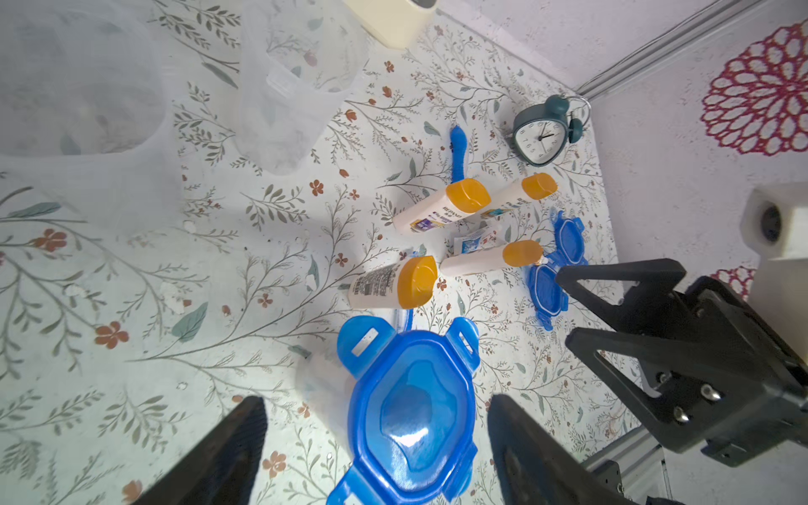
open gripper how much for the white orange-capped bottle located at (400, 286)?
(1) 2 centimetres (2) 4 centimetres
(2) 4 centimetres
Looking at this photo, what's the depth of the teal alarm clock?
(1) 107 centimetres (2) 47 centimetres (3) 71 centimetres
(2) 47 centimetres
Where along the depth axis is the lid located at (410, 414), counting from the camera?
(1) 52 centimetres (2) 28 centimetres (3) 15 centimetres (4) 95 centimetres
(3) 15 centimetres
Please compute the straight-line distance between the white orange-capped bottle located at (400, 286) and the teal alarm clock located at (543, 128).
(1) 13 centimetres (2) 42 centimetres (3) 7 centimetres (4) 23 centimetres
(2) 42 centimetres
